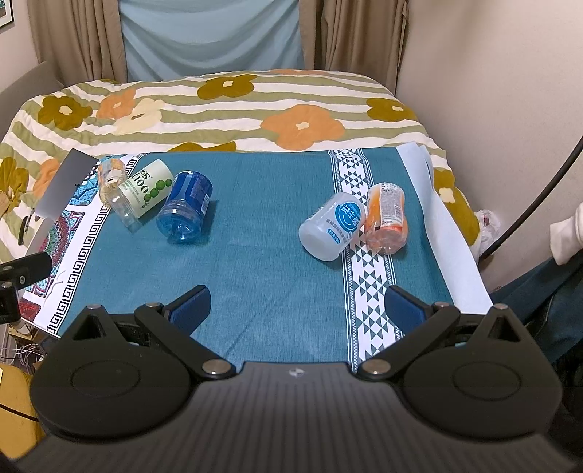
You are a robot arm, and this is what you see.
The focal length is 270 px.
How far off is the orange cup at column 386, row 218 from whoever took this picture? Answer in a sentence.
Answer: The distance from the camera to the orange cup at column 386, row 218 is 32.4 cm.
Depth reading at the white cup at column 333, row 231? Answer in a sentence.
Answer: In camera coordinates, the white cup at column 333, row 231 has a depth of 31.3 cm.
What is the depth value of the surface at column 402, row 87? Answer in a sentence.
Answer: Measured from the camera, the surface at column 402, row 87 is 125.9 cm away.
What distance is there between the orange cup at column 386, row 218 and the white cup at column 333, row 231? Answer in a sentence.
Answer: Taking depth into account, the orange cup at column 386, row 218 and the white cup at column 333, row 231 are 7.1 cm apart.
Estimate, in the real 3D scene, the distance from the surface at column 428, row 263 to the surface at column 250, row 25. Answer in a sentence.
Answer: The surface at column 250, row 25 lies at a distance from the surface at column 428, row 263 of about 156.2 cm.
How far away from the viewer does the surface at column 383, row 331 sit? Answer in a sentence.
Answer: The surface at column 383, row 331 is at a depth of 29.0 cm.
